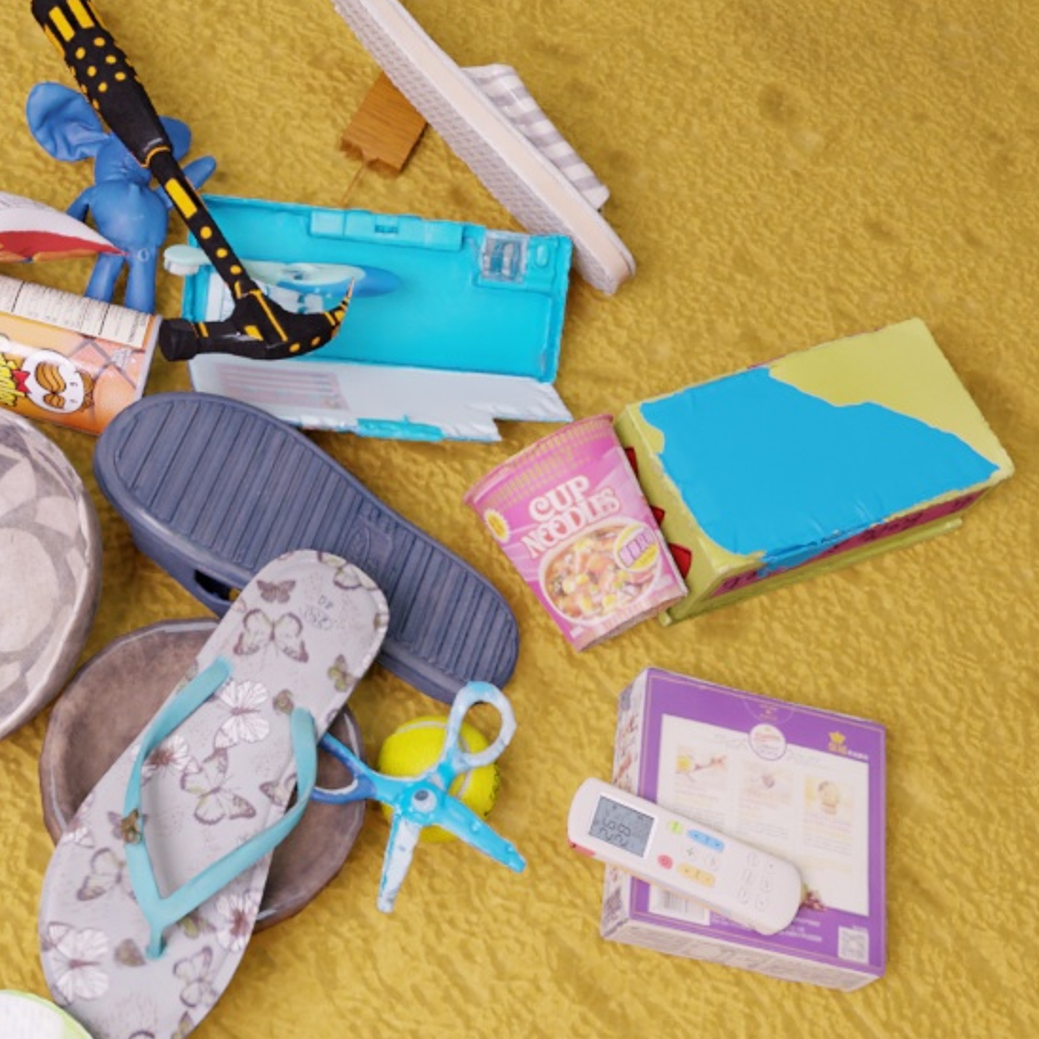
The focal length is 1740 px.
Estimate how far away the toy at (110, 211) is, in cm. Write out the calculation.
Edges: (25, 107), (216, 165)
Physical size: about 11.8 cm
Size in pixels = sqrt((216 - 25)^2 + (165 - 107)^2) = 200 px
Depth = focal length * physical size / size in pixels = 1740 * 11.8 / 200 = 102.7 cm
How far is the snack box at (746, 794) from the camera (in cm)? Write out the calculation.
Edges: (746, 692), (749, 970)
Physical size: about 15.0 cm
Size in pixels = sqrt((749 - 746)^2 + (970 - 692)^2) = 278 px
Depth = focal length * physical size / size in pixels = 1740 * 15.0 / 278 = 93.9 cm
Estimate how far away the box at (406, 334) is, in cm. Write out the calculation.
Edges: (164, 267), (565, 309)
Physical size: about 23.5 cm
Size in pixels = sqrt((565 - 164)^2 + (309 - 267)^2) = 403 px
Depth = focal length * physical size / size in pixels = 1740 * 23.5 / 403 = 101.5 cm
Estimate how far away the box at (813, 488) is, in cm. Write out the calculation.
Edges: (653, 513), (981, 409)
Physical size: about 20.4 cm
Size in pixels = sqrt((981 - 653)^2 + (513 - 409)^2) = 344 px
Depth = focal length * physical size / size in pixels = 1740 * 20.4 / 344 = 103.2 cm
